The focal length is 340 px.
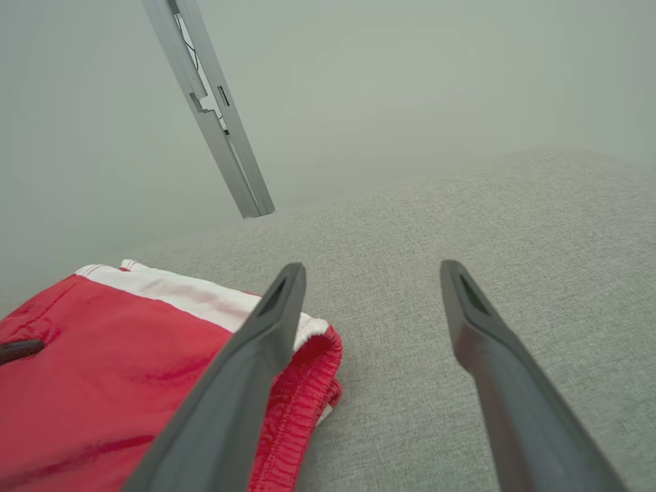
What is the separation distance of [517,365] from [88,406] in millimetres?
246

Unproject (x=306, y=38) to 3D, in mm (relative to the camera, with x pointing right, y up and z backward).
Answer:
(-37, 361, -588)

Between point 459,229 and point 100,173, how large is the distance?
0.709m

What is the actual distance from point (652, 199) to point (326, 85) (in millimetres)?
529

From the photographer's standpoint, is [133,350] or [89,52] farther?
[89,52]

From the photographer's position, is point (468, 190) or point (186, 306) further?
point (468, 190)

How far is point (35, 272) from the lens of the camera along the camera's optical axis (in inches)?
31.94

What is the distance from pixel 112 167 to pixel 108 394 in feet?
2.000

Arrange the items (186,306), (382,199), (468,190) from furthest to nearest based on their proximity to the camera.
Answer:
(382,199)
(468,190)
(186,306)

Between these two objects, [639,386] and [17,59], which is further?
[17,59]

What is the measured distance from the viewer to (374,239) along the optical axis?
1.030 ft

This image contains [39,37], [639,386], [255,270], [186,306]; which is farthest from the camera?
[39,37]

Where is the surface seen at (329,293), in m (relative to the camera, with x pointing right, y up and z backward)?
(0.001, -0.037, -0.266)

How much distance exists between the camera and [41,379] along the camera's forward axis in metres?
0.243

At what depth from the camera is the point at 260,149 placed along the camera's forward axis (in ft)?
2.254

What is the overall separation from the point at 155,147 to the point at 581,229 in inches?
27.81

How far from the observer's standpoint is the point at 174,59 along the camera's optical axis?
1.975ft

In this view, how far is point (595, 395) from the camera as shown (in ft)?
0.504

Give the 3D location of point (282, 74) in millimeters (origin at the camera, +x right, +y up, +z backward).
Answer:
(-81, 311, -617)

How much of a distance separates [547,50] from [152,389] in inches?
31.47

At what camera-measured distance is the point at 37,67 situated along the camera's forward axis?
600mm

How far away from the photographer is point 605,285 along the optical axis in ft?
0.670

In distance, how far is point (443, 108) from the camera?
652mm
